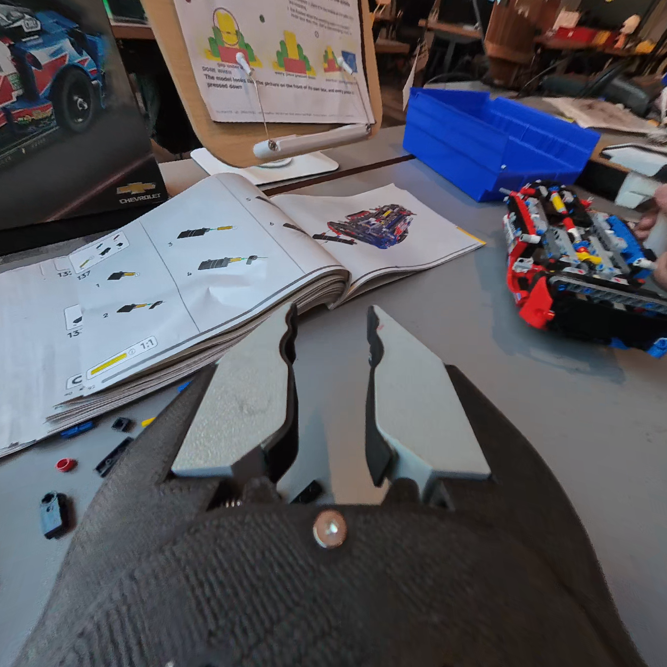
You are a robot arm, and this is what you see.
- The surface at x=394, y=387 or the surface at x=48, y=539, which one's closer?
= surface at x=394, y=387
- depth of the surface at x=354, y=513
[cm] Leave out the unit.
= 5.2
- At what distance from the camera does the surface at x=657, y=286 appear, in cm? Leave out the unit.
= 33.6
